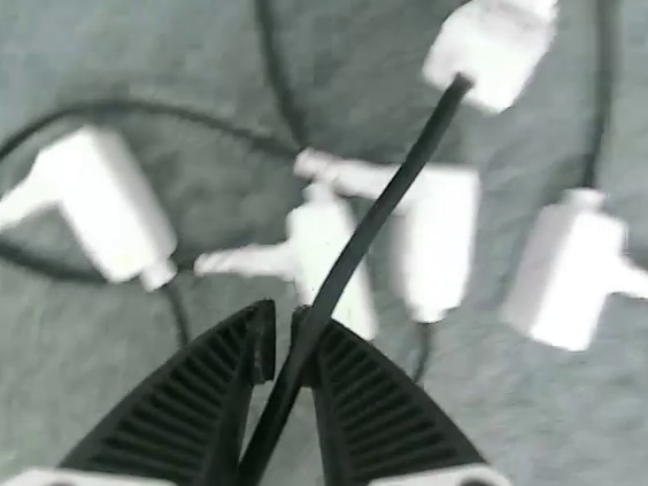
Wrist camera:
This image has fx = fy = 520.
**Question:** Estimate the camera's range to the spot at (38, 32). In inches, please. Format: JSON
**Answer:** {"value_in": 7.0}

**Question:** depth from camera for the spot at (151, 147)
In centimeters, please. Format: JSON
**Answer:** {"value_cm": 19.0}

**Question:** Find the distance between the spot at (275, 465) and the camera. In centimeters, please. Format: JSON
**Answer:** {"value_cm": 22.5}

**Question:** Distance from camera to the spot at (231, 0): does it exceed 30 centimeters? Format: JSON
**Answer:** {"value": false}

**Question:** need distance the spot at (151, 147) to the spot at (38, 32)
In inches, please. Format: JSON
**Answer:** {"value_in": 2.1}

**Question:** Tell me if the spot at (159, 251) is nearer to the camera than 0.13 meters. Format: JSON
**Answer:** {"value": false}

